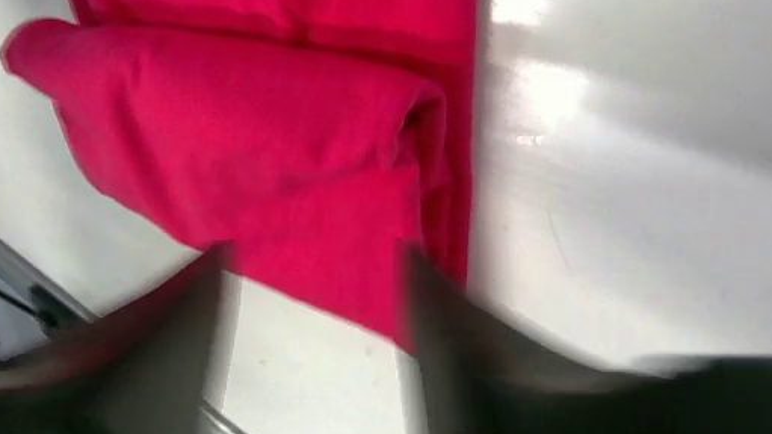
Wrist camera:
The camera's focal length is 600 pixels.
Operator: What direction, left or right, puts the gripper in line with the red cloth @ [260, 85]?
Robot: Left, as far as I can tell.
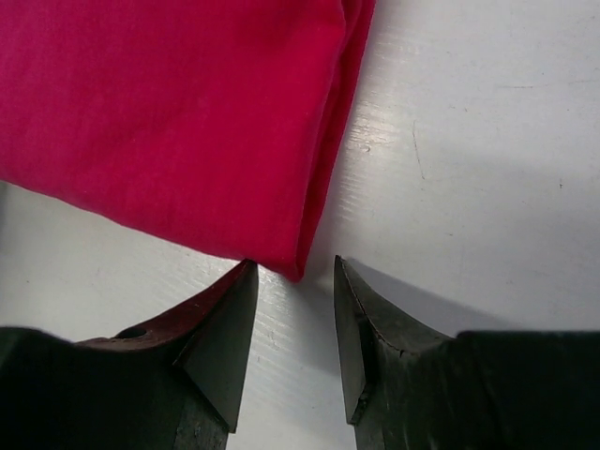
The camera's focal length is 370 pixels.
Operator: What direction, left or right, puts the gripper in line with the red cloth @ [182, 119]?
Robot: Left, as far as I can tell.
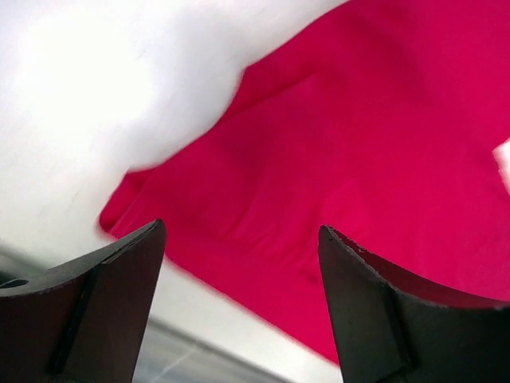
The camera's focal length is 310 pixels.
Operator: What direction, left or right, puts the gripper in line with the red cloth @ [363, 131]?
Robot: Right, as far as I can tell.
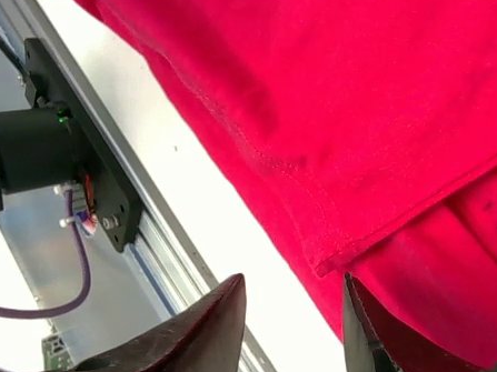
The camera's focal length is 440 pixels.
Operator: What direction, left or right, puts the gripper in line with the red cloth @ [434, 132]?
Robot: Right, as far as I can tell.
